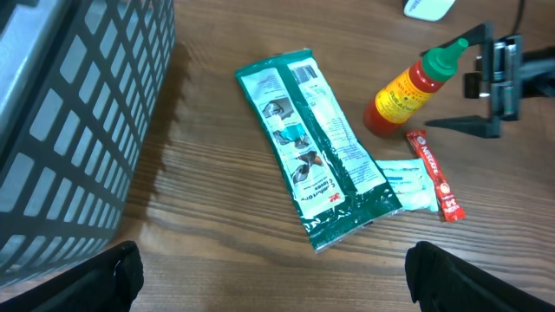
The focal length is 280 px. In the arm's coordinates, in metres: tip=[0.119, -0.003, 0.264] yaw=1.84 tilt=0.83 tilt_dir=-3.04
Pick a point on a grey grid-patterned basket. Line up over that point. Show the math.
Grey grid-patterned basket: at (72, 150)
Where the gripper would land: (238, 260)
Error right in the picture ≈ -0.125 m
Error up in the picture ≈ 0.069 m
Picture right, in the arm's axes = (cos(yaw), sin(yaw)) = (cos(1.84), sin(1.84)) = (-0.266, 0.964)
Picture up, in the arm's axes = (-sin(yaw), cos(yaw)) = (-0.964, -0.266)
Move = error right * picture right + error up * picture up = -0.125 * (-0.266, 0.964) + 0.069 * (-0.964, -0.266) = (-0.033, -0.139) m
New position = tip + move = (0.119, -0.003) + (-0.033, -0.139) = (0.086, -0.142) m
Distance to move = sqrt((-0.033)^2 + (-0.139)^2) = 0.143 m
Already lined up (within 0.02 m)? 0.143 >= 0.02, so no
